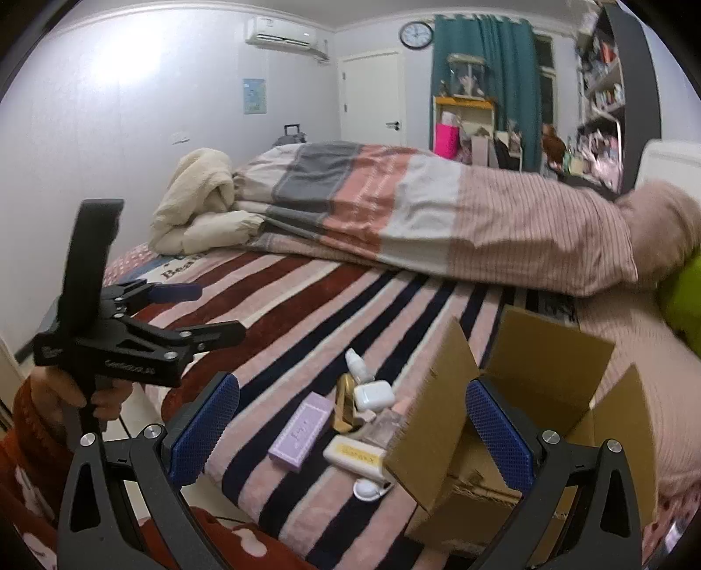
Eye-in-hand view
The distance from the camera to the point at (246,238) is 0.73 m.
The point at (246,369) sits 0.38 m from the camera.
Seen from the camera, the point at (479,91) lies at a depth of 1.80 m.
